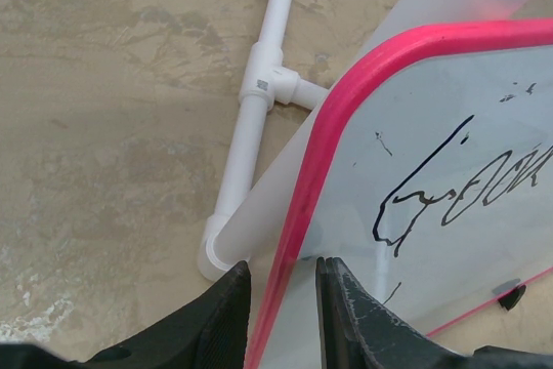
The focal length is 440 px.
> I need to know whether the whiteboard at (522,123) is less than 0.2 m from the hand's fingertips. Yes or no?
yes
